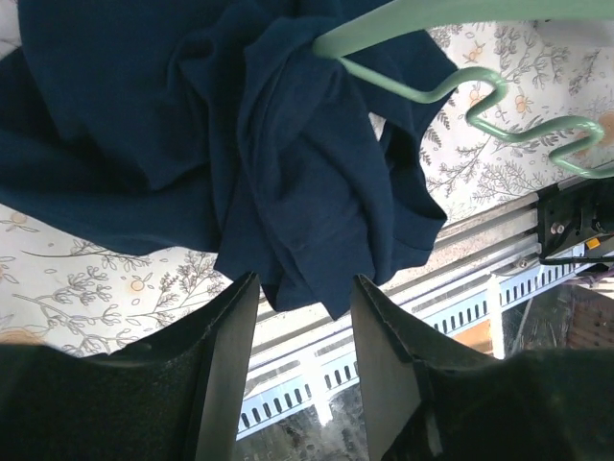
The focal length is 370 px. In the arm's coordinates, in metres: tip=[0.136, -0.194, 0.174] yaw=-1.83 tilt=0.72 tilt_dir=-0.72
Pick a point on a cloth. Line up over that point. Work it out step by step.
Cloth: at (165, 124)
Where the gripper would land: (255, 238)
Error right in the image: about -0.044 m
Error up in the image: about 0.063 m
Image right, in the arm's axes = (cos(yaw), sin(yaw)) = (cos(-1.83), sin(-1.83)) = (-0.256, -0.967)
Image up, in the arm's axes = (-sin(yaw), cos(yaw)) = (0.967, -0.256)
Move = error right * image right + error up * image up = -0.044 * (-0.256, -0.967) + 0.063 * (0.967, -0.256) = (0.072, 0.026) m
Goal = tip + move = (0.136, -0.194) + (0.072, 0.026) = (0.208, -0.168) m
Length of the move = sqrt(0.072^2 + 0.026^2) = 0.077 m
Already lined up (within 0.02 m)? 0.077 >= 0.02, so no
